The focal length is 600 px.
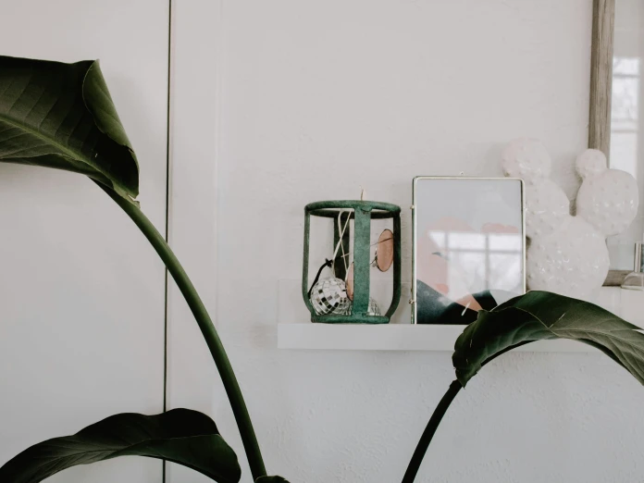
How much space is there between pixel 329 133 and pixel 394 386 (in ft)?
1.45

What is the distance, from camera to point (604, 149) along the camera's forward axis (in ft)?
3.30

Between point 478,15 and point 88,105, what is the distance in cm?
66

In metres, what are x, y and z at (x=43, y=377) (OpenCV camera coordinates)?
(-0.45, 0.22, 0.99)

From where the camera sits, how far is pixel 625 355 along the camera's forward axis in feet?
1.95

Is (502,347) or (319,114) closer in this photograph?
(502,347)

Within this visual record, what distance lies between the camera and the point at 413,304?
918mm

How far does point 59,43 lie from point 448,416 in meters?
0.90

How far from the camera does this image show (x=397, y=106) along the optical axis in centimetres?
103

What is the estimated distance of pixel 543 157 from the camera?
958mm

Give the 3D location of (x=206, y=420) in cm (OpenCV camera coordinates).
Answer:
(-16, 25, 84)

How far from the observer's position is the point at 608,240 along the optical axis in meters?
1.01

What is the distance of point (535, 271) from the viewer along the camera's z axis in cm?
93

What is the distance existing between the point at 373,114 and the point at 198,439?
1.96 ft

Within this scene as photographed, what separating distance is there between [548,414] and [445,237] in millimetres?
364

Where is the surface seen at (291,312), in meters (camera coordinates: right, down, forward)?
(-0.05, 0.12, 1.00)

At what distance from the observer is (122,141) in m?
0.75

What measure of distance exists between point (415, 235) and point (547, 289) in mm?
217

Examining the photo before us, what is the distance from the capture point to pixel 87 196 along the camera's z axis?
101 cm
